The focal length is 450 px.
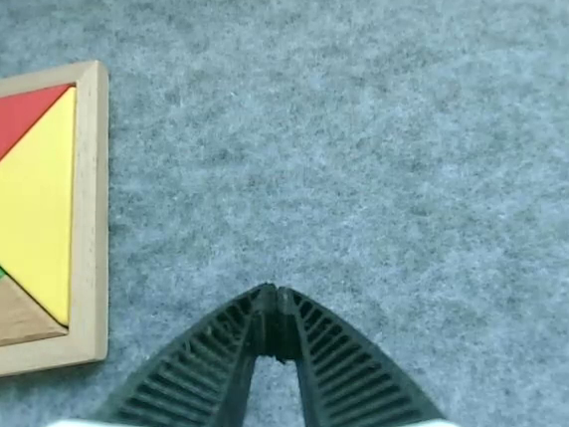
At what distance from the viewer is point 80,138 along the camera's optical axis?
17.9 centimetres

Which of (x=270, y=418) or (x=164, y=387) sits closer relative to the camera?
(x=164, y=387)

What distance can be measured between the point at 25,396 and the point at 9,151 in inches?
3.62

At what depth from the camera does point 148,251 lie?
0.553 feet

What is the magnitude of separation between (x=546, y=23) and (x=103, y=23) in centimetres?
18.7

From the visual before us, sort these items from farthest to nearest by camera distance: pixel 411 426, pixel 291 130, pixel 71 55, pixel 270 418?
pixel 71 55, pixel 291 130, pixel 270 418, pixel 411 426

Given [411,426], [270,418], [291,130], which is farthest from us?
[291,130]

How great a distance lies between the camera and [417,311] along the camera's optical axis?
14.5 cm

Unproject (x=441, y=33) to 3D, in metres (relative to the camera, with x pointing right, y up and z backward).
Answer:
(0.062, 0.071, -0.175)

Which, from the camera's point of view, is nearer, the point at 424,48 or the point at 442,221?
the point at 442,221

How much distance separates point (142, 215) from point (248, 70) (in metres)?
0.072

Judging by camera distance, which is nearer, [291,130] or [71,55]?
[291,130]

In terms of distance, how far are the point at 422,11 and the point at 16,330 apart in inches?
7.57

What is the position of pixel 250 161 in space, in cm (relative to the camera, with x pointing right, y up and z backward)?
(-1.3, 2.0, -17.2)

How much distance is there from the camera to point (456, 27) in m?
0.175

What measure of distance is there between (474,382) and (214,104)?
0.138m

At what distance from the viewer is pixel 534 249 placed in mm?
144

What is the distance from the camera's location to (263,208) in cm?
16.5

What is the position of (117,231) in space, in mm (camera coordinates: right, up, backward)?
(-63, -7, -173)

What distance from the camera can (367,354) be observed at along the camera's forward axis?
3.81 inches

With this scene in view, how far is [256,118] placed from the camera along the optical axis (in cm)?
17.8

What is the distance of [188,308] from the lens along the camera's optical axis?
0.522ft

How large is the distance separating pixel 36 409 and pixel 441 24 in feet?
0.674
